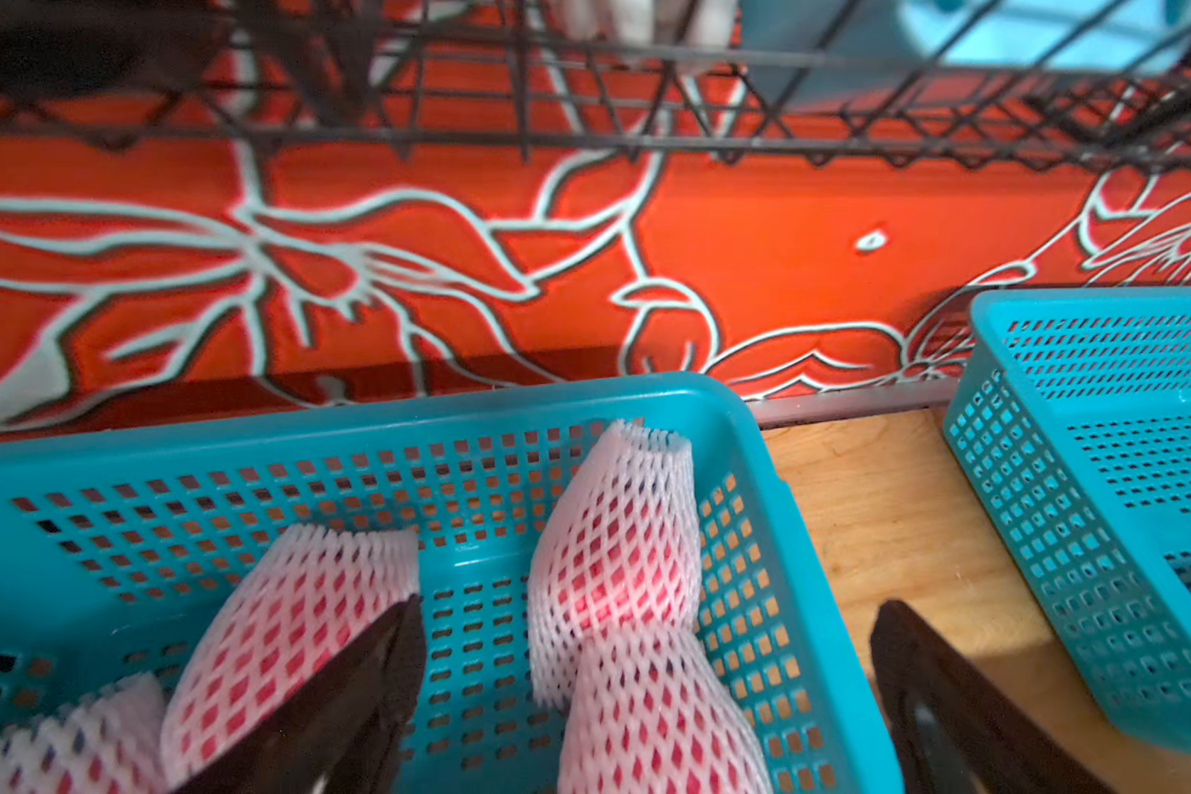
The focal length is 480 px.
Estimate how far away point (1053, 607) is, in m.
0.292
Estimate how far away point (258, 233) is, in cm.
20.4
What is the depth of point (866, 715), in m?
0.170
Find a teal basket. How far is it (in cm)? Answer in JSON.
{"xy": [1137, 415], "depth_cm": 41.7}
